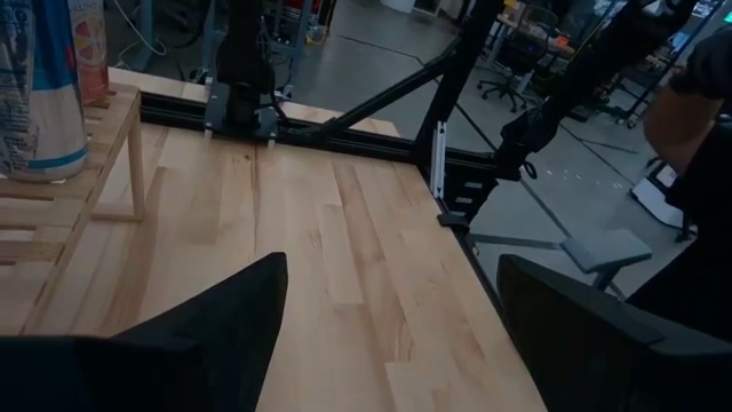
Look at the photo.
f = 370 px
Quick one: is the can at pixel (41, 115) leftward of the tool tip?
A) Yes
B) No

A

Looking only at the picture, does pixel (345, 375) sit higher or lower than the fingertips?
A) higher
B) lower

B

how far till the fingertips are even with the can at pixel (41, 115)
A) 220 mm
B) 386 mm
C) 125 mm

C

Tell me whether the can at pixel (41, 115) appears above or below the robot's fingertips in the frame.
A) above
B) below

A

